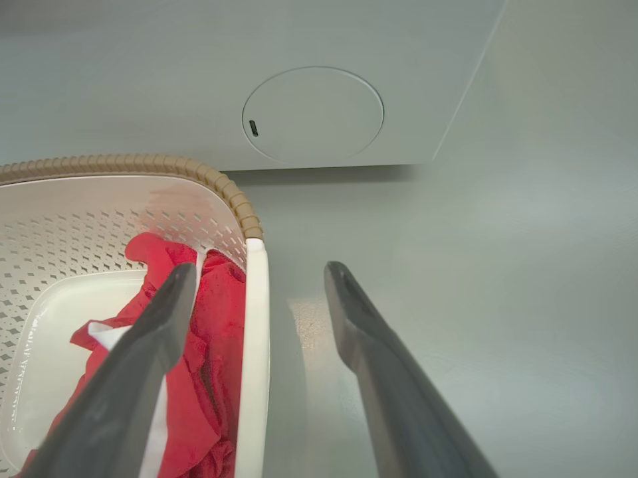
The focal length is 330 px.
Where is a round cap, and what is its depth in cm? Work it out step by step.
Position in the image: (312, 114)
Edges: (241, 118), (384, 113)
Apparent size = √((384 − 241)² + (118 − 113)²) = 143 px
Physical size ≈ 10.9 cm
Distance from the camera = focal length × physical size / apparent size = 330 × 10.9 / 143 = 25.2 cm
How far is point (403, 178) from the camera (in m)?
0.347
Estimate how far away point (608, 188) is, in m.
0.305
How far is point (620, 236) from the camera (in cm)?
28.5
